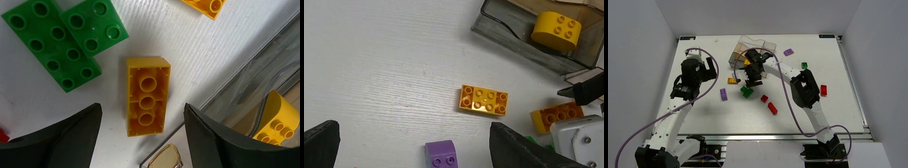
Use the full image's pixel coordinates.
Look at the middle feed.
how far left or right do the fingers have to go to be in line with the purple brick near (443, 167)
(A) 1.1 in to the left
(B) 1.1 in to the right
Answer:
(B)
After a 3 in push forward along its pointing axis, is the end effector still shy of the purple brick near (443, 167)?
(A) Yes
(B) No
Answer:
(B)
